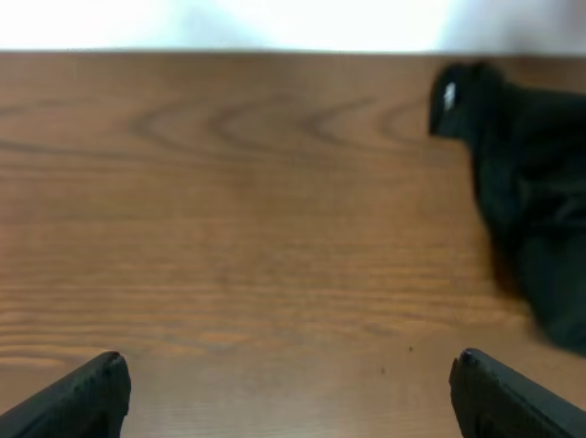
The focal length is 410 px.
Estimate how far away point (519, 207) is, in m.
0.474
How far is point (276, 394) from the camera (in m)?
0.413
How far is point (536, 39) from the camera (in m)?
0.537
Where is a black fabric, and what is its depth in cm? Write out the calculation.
Pixel: (581, 156)
Opposite edges: (560, 92), (560, 345)
Size in pixels = 345 − 92 = 253 px
Real size ≈ 28.4 cm
Depth = focal length × real size / size in pixels = 410 × 28.4 / 253 = 46.0 cm
